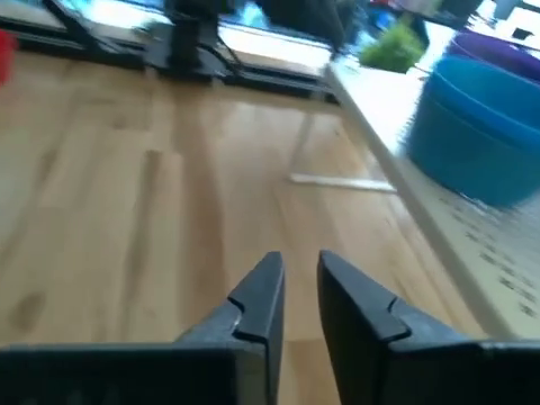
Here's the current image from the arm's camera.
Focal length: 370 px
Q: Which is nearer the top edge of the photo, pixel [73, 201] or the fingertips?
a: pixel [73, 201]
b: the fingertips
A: a: pixel [73, 201]
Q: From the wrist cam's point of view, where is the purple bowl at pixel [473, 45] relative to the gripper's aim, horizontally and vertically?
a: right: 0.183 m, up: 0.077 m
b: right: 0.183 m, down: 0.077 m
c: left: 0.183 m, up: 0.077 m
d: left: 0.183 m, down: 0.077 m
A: a: right: 0.183 m, up: 0.077 m
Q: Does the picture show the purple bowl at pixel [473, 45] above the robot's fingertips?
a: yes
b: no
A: a: yes
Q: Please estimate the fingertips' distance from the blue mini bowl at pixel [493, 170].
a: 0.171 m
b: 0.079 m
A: a: 0.171 m
